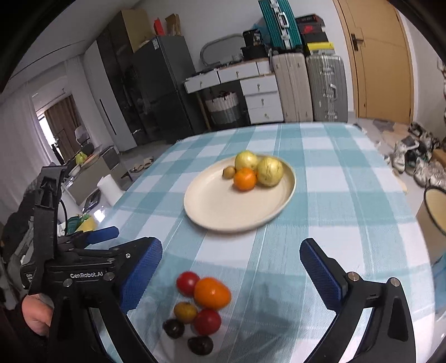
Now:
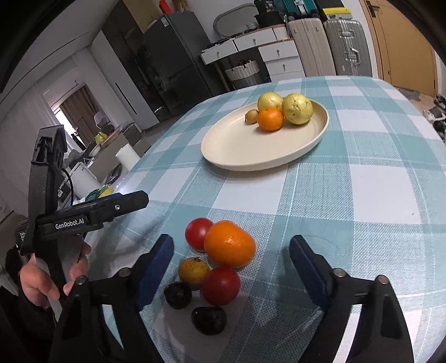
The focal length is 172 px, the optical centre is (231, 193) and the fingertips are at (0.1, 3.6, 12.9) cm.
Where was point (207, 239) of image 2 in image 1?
[196, 291]
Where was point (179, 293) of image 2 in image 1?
[176, 328]
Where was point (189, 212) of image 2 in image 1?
[175, 261]
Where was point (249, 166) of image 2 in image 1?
[225, 229]
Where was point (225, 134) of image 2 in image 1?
[204, 190]
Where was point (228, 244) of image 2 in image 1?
[212, 295]
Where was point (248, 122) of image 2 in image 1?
[225, 177]
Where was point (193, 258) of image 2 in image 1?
[185, 302]
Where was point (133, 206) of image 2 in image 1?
[140, 254]
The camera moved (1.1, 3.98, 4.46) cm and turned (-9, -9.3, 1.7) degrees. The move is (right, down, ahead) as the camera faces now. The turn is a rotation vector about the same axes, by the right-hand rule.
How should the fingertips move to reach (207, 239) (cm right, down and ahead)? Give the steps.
Same point in image 1: (196, 291)
Lens distortion: too large to triangulate
Depth by eye ≈ 12.1 cm
Right of the camera ≈ -1.7 cm
Down from the camera ≈ 3.4 cm
From the fingertips = (right, down, depth) − fingertips = (-1.7, 3.4, 12.1) − (0.1, 3.6, 12.9) = (-1.8, -0.2, -0.8) cm
Would the fingertips close on that exact spot? yes
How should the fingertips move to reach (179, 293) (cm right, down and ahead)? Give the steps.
Same point in image 1: (176, 328)
Lens distortion: too large to triangulate
Depth by eye ≈ 11.4 cm
Right of the camera ≈ -4.1 cm
Down from the camera ≈ 7.9 cm
From the fingertips = (right, down, depth) − fingertips = (-4.1, 7.9, 11.4) − (0.1, 3.6, 12.9) = (-4.2, 4.3, -1.5) cm
Would the fingertips close on that exact spot? no
